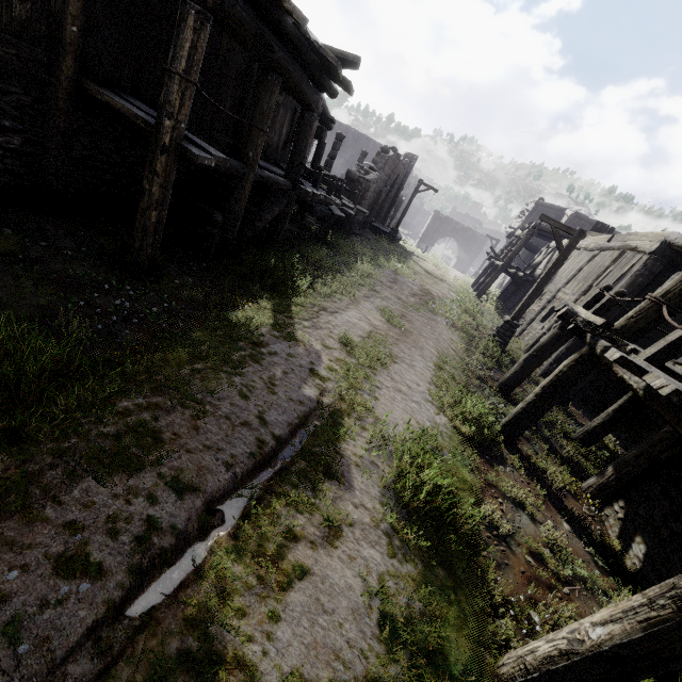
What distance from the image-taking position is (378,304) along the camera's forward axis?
34.9 ft

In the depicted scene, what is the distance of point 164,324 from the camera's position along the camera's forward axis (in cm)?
508

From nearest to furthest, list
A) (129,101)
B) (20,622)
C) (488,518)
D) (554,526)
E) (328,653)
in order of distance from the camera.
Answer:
(20,622) → (328,653) → (488,518) → (554,526) → (129,101)

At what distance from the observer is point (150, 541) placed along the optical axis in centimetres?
269

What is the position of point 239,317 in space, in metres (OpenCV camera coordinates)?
(-1.82, -0.43, 6.10)

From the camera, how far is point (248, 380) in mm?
4785

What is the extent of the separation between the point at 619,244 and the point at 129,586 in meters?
17.6

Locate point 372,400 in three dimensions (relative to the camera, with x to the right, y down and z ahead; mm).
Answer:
(521, 980, 5652)

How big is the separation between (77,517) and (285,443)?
2.07m

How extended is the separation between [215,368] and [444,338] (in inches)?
310

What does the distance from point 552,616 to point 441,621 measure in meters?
1.83

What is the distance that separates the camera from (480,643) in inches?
135

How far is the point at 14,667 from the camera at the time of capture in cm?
189

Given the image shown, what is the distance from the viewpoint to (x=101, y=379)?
3.62m

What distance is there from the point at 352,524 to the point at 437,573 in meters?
1.07

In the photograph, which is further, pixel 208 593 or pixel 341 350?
pixel 341 350

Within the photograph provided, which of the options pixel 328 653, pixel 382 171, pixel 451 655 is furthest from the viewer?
pixel 382 171

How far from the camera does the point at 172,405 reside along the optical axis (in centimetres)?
379

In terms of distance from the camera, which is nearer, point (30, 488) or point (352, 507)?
point (30, 488)

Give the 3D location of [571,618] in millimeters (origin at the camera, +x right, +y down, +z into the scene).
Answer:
(2796, 3364, 4133)

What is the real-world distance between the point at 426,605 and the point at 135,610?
2.51 m

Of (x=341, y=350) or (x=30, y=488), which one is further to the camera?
(x=341, y=350)

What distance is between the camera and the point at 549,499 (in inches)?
244
